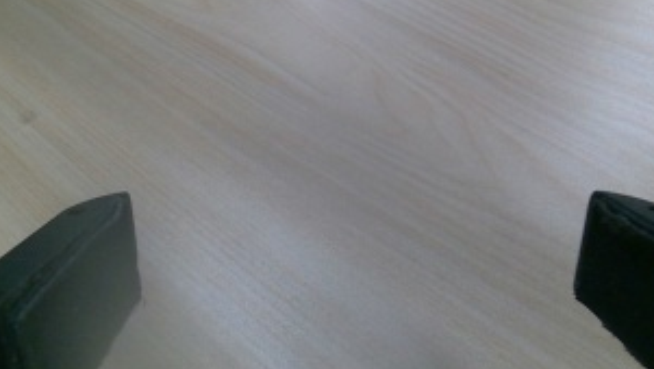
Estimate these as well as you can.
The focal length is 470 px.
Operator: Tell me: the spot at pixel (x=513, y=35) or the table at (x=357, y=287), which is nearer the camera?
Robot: The table at (x=357, y=287)
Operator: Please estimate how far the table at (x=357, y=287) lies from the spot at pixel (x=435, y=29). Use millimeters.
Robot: 129 mm
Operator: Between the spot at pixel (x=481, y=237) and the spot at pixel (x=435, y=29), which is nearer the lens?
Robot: The spot at pixel (x=481, y=237)
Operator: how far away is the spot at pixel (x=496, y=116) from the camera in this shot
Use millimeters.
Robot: 186 mm
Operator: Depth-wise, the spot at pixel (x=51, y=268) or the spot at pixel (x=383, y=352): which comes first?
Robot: The spot at pixel (x=51, y=268)
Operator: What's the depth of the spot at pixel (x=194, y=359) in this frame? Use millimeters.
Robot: 127 mm
